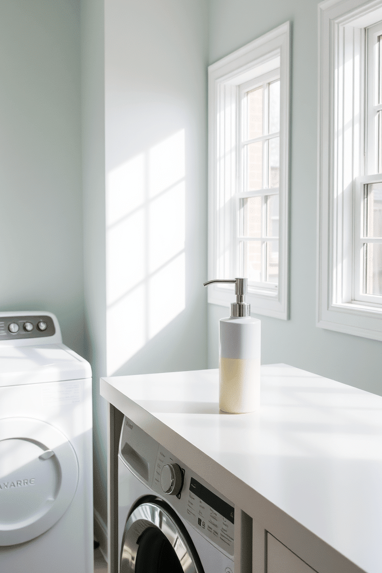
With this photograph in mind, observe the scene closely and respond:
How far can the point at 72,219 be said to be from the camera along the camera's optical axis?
2.95 metres

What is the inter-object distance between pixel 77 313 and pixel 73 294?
0.34 feet

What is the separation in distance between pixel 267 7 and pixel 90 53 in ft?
2.99

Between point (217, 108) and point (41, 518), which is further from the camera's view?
point (217, 108)

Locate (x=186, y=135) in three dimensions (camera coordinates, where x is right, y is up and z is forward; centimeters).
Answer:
(-2, 74, 276)

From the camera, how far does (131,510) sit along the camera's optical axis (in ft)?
4.59

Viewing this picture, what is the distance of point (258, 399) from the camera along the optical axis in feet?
4.11

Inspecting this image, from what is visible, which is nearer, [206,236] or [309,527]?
[309,527]

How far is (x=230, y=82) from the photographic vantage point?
106 inches

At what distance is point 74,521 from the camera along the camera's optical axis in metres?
2.37

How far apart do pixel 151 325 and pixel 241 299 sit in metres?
1.48

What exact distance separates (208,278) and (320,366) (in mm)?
915

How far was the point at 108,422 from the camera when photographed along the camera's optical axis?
5.05 feet

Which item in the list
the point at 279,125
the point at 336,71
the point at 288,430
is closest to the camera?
the point at 288,430

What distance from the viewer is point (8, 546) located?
223 cm

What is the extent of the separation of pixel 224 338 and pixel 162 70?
1.84m

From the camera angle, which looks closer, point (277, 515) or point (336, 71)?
point (277, 515)

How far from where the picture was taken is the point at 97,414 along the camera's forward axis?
2.80 m

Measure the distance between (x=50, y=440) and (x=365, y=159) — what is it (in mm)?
1589

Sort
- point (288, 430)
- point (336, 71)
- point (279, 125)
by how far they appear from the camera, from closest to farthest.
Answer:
point (288, 430) → point (336, 71) → point (279, 125)

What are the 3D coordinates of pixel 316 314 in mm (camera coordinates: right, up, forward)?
(456, -101, 2094)

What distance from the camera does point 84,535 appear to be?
239cm

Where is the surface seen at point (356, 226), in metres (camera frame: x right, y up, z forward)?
(0.58, 0.21, 2.01)
